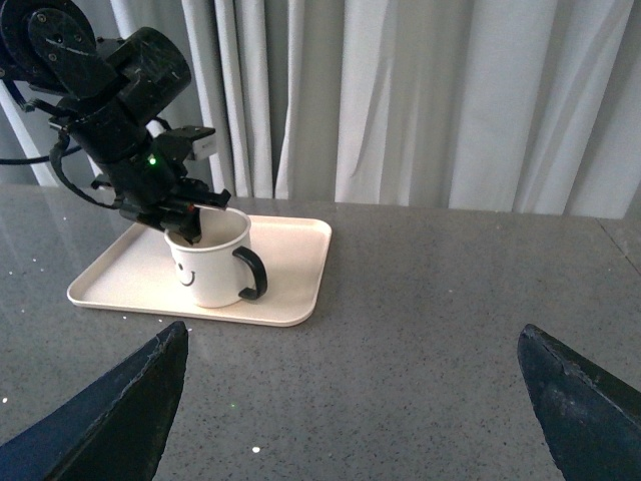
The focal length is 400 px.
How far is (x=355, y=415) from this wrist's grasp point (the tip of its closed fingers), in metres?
0.276

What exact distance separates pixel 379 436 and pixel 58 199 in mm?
685

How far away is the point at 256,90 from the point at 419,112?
0.242 m

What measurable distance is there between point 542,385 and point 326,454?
268 millimetres

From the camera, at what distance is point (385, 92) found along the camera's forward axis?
544 mm

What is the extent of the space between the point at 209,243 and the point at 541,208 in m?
0.508

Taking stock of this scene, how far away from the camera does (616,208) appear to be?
1.989 feet

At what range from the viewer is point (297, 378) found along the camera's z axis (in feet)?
1.241

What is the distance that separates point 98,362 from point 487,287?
0.442 metres

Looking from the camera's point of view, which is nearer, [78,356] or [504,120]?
[78,356]

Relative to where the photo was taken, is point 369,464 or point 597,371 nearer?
point 597,371

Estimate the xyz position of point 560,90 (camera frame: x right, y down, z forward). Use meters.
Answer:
(0.313, -0.202, 0.517)

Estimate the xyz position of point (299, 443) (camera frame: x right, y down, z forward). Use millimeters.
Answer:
(-17, 162, 324)

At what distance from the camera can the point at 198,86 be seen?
24.03 inches

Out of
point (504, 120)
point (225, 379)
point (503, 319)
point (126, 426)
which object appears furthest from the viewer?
point (504, 120)

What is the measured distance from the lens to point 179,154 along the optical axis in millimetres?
374

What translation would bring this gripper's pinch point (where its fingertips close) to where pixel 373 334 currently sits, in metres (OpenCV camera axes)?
(0.048, 0.072, 0.325)

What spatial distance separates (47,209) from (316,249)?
18.88 inches

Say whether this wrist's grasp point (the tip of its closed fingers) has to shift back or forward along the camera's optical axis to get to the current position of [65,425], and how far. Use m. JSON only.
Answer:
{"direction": "back", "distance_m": 0.036}

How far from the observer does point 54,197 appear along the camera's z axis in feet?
2.348

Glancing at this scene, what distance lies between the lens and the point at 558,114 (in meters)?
0.530

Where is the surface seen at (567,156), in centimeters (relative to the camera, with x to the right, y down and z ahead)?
(35.1, -12.6, 56.4)

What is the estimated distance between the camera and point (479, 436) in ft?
1.074

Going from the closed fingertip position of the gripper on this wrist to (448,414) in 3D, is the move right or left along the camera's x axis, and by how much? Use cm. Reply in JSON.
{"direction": "right", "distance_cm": 10.3}

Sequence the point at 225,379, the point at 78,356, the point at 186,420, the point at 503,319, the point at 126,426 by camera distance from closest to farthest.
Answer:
the point at 126,426, the point at 186,420, the point at 225,379, the point at 78,356, the point at 503,319

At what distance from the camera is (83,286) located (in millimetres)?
494

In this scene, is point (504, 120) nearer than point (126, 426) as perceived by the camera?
No
